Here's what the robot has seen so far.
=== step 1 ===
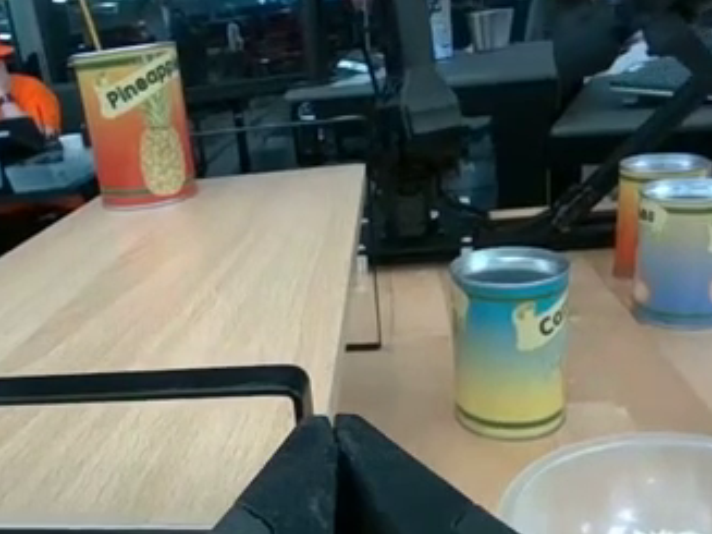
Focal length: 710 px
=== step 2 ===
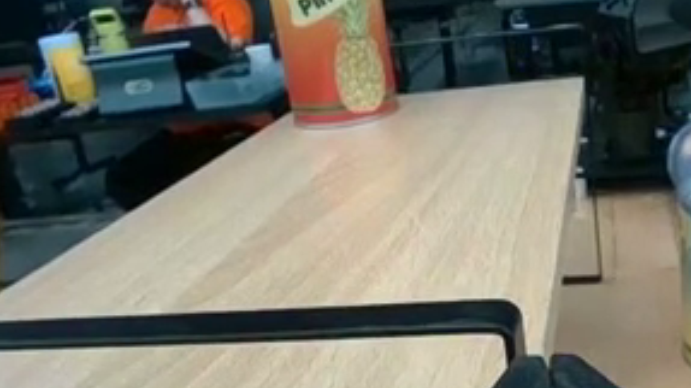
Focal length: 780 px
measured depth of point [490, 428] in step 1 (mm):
438
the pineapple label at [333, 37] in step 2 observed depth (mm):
463
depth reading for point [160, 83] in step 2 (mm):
2165
